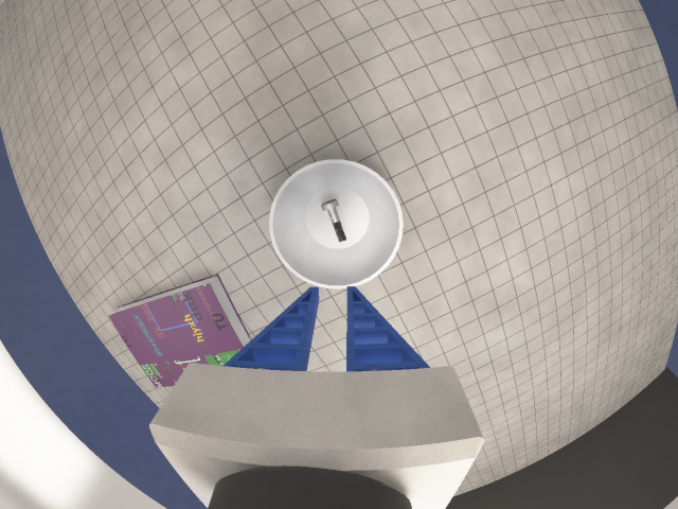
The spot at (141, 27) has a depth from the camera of 20 cm.
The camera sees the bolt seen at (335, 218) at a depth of 25 cm.
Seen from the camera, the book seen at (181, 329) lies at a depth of 30 cm.
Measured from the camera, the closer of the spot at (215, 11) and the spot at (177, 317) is the spot at (215, 11).
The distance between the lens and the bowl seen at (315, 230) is 27 cm.
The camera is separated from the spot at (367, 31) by 21 cm.
